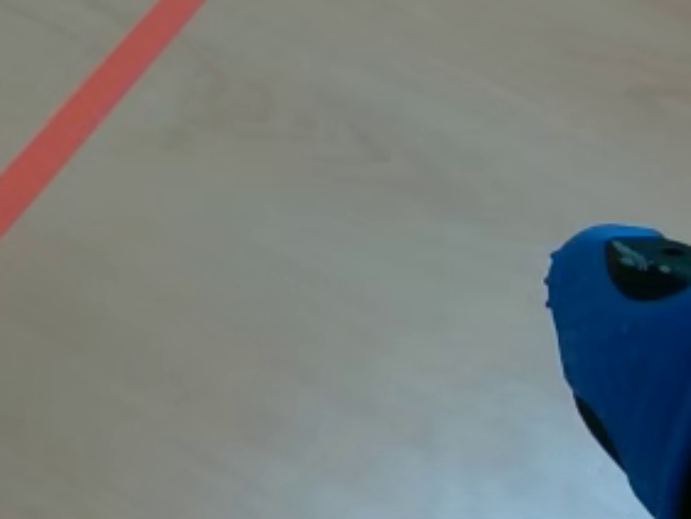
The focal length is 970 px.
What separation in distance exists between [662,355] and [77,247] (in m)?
0.311

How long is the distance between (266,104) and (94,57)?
0.085 metres

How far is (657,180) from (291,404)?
0.202 meters

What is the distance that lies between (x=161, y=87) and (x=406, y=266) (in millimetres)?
142

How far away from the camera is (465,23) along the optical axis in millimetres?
488

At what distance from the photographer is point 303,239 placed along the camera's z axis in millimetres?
395

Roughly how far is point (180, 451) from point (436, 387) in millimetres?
98

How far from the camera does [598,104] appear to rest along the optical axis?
18.32 inches

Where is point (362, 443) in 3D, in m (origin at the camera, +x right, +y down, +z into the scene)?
(0.005, 0.065, 0.346)

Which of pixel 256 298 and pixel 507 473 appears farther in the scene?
pixel 256 298

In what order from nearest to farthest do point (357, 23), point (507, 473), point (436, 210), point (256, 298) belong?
1. point (507, 473)
2. point (256, 298)
3. point (436, 210)
4. point (357, 23)

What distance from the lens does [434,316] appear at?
0.382 m

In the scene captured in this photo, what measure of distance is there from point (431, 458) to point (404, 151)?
14.6 cm

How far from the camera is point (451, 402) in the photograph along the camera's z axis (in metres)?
0.361

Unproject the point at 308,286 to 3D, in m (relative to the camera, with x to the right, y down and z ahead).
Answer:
(-0.015, 0.011, 0.382)

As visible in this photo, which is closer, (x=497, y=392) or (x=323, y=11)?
(x=497, y=392)

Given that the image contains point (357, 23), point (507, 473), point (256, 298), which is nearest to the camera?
point (507, 473)

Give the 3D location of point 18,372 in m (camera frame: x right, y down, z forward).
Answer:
(-0.119, 0.041, 0.342)

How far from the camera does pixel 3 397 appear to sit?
1.101ft

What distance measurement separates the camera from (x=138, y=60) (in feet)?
1.456

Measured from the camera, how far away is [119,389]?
344mm

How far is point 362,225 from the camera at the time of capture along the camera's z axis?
1.324 ft
